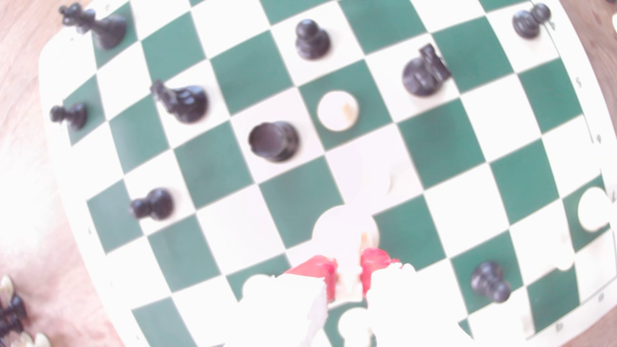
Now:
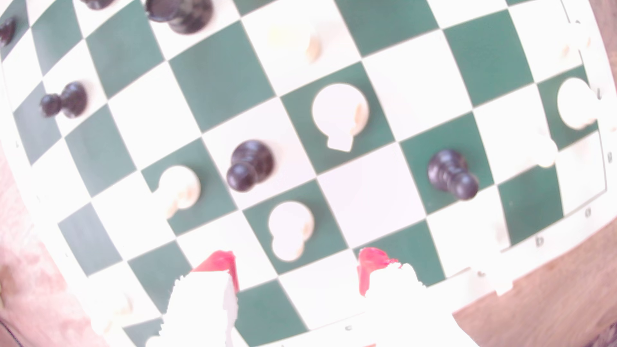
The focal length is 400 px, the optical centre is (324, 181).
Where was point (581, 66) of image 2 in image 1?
[600, 175]
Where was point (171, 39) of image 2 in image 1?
[261, 164]
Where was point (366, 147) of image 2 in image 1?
[424, 263]
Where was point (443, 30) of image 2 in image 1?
[489, 163]
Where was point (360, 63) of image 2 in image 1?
[422, 195]
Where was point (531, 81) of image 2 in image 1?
[557, 197]
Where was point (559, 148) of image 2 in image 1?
[576, 251]
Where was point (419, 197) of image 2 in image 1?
[462, 301]
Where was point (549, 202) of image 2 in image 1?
[568, 294]
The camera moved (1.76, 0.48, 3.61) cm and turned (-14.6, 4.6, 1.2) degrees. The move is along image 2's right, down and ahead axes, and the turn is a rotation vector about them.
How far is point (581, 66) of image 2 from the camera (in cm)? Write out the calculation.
Match in image 1: (600, 175)
Lens distortion: too large to triangulate
Estimated depth ≈ 15.2 cm
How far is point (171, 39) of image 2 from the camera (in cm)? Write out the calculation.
Match in image 1: (261, 164)
Lens distortion: too large to triangulate
Estimated depth ≈ 15.0 cm
